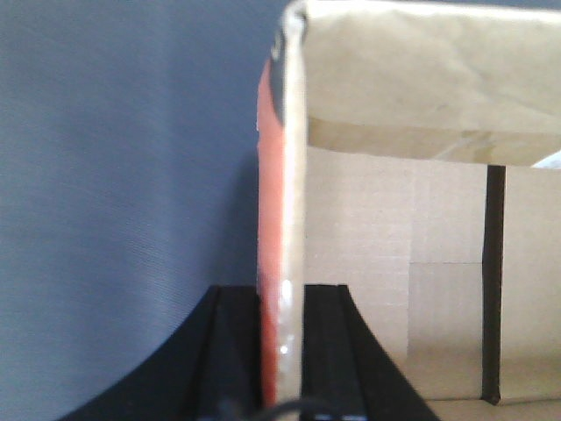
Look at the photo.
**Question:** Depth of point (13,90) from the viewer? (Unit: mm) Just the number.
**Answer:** 263

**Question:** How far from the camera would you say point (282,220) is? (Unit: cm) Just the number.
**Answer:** 9.1

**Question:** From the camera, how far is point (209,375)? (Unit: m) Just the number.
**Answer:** 0.083

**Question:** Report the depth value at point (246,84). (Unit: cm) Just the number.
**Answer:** 27.5

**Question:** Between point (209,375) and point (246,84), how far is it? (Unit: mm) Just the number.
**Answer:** 218

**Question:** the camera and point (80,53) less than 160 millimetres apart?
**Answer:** no

